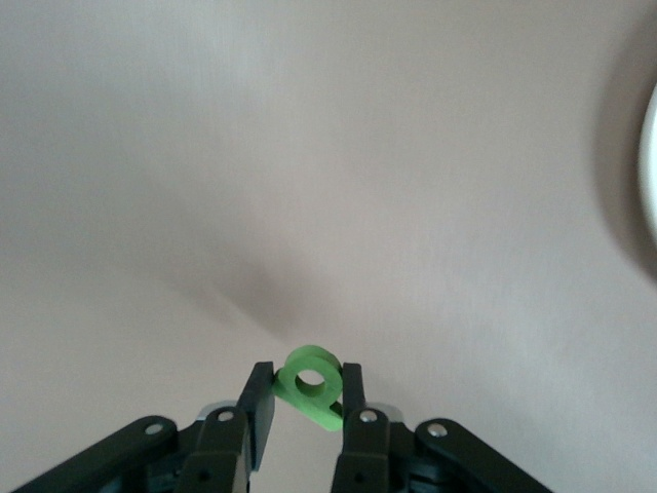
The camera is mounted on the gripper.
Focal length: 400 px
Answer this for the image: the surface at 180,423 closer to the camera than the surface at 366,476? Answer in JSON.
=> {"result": false}
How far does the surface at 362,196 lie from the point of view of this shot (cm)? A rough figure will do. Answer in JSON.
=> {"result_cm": 21}
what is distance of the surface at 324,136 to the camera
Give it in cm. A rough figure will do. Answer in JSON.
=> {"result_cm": 21}
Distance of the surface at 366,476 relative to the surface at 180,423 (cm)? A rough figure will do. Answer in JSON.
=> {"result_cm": 17}
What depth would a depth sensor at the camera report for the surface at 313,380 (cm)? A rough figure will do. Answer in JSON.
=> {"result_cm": 22}
